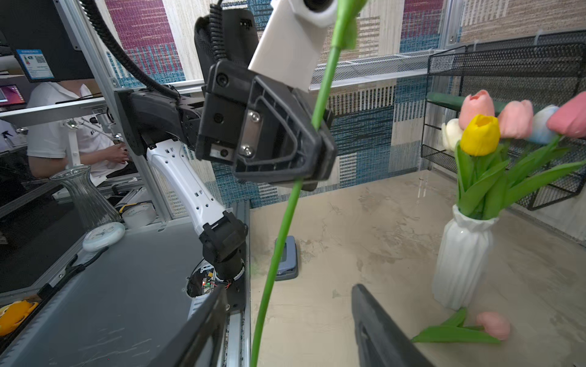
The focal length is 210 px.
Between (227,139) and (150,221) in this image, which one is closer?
(227,139)

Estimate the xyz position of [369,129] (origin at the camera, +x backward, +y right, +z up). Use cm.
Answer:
(-77.0, 30.0, 18.1)

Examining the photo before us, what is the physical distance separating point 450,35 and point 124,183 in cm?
148.3

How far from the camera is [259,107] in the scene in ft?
0.481

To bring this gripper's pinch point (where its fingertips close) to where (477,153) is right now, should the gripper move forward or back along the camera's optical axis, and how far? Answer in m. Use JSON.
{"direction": "forward", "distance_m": 0.149}

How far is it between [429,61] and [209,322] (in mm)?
775

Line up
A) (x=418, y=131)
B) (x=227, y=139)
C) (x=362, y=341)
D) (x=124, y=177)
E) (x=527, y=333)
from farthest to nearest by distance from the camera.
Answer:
(x=124, y=177), (x=418, y=131), (x=527, y=333), (x=227, y=139), (x=362, y=341)

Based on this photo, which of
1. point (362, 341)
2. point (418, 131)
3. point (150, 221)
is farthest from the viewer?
point (418, 131)

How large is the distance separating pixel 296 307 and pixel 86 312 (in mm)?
479

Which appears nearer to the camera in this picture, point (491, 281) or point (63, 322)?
point (491, 281)

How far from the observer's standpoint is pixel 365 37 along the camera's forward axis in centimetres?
64.3

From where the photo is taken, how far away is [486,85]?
1.944 ft

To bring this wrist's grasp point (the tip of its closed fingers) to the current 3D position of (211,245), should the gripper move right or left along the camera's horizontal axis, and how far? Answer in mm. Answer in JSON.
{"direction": "left", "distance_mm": 159}

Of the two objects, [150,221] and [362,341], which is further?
[150,221]

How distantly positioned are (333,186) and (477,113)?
1.984ft

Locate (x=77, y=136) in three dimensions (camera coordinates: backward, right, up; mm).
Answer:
(-963, -996, 198)

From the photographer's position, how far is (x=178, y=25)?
550mm

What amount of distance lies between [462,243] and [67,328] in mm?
778

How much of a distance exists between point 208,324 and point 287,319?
387 millimetres

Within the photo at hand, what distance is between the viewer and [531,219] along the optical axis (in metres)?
0.529

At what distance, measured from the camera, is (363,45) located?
65.2 centimetres

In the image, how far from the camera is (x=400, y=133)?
799 mm

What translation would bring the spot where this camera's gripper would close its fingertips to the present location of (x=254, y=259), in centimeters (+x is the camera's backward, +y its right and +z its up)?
(-44.4, -9.4, -13.9)

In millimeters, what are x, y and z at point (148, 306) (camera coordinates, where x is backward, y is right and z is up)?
(-459, -315, -260)

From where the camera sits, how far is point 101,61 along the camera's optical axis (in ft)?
1.760

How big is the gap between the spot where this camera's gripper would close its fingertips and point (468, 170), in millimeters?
310

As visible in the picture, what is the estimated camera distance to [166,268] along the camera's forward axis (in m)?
0.549
